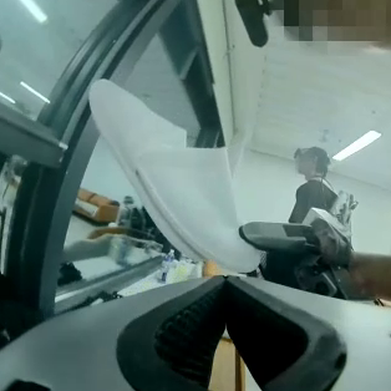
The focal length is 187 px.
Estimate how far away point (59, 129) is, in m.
0.453
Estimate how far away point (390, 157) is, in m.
2.751
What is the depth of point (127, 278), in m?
1.128
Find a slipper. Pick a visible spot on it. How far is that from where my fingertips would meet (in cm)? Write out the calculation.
Where the fingertips would meet: pixel (232, 275), depth ~ 11.0 cm
Slipper: pixel (181, 182), depth ~ 18.6 cm
Ahead = object depth - fingertip depth = 18.6 - 11.0 = 7.6 cm
Right of the fingertips ~ -4.7 cm
Down from the fingertips ~ -6.0 cm
Distance = sqrt(ahead**2 + right**2 + down**2) = sqrt(7.6**2 + (-4.7)**2 + (-6.0)**2) = 10.8 cm
